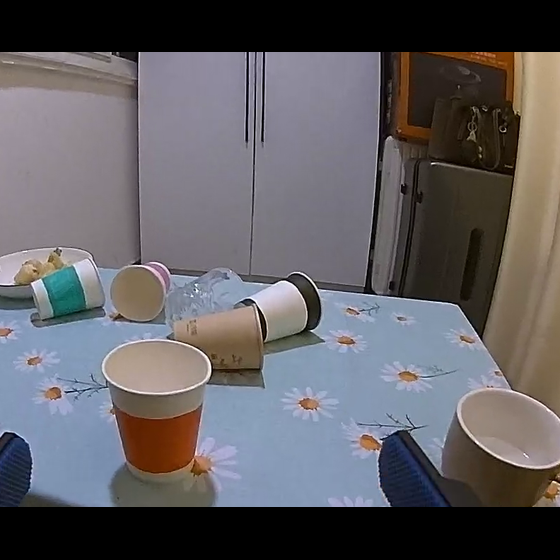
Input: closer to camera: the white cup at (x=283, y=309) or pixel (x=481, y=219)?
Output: white cup at (x=283, y=309)
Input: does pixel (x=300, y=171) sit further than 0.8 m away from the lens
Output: yes
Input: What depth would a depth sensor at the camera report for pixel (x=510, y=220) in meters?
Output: 1.19
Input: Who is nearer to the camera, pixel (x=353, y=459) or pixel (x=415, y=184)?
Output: pixel (x=353, y=459)
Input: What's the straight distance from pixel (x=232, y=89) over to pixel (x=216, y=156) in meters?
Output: 0.29
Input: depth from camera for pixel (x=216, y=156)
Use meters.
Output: 1.74
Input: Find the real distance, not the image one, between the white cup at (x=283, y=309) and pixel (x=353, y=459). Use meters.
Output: 0.21
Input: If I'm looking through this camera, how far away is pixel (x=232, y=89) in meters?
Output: 1.65
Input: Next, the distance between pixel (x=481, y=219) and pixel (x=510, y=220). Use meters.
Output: 0.10
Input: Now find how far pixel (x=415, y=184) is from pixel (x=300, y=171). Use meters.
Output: 0.55
